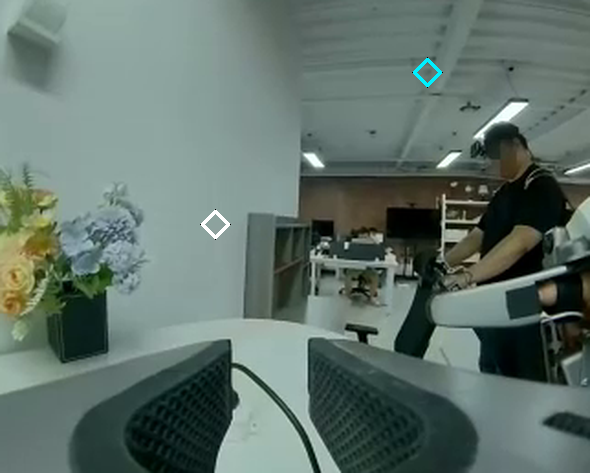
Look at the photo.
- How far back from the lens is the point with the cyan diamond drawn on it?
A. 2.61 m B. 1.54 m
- A
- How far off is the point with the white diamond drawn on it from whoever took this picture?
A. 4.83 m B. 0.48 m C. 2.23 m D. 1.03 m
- D
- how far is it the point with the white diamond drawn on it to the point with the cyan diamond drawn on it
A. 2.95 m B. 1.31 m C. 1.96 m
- A
